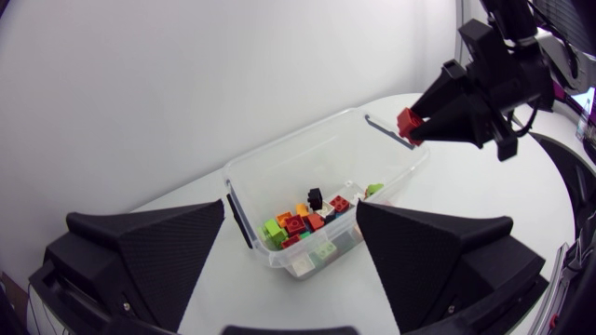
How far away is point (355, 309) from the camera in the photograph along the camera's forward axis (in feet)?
0.85

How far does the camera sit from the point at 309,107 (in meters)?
0.67

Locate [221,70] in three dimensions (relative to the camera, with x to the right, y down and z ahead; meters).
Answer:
(-0.171, -0.205, 0.484)

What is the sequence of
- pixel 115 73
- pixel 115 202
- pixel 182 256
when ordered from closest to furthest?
pixel 182 256
pixel 115 73
pixel 115 202

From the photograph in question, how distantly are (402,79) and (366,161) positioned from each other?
0.66m

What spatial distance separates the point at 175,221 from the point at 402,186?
258 mm

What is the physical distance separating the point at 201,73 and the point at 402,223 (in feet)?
1.71

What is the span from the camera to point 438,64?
0.94 metres

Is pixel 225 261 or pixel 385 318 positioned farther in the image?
pixel 225 261

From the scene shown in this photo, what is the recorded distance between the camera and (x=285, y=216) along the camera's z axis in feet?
1.33

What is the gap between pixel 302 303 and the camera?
0.28 meters

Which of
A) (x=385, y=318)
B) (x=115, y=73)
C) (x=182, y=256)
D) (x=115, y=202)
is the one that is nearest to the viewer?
(x=182, y=256)

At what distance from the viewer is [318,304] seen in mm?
278

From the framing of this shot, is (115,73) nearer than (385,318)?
No

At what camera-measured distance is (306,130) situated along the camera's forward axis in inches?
14.29

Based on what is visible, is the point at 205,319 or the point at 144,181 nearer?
the point at 205,319

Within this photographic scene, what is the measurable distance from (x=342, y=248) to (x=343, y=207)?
99 mm

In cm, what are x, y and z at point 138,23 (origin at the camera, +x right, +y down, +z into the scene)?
(-34.2, -29.0, 32.0)

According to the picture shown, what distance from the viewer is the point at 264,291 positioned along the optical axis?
310 mm

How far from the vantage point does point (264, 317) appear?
27.0 centimetres

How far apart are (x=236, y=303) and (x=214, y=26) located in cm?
58.8

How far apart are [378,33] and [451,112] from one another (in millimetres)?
666

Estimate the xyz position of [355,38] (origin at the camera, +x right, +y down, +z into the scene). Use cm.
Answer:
(22.3, -38.3, 61.7)
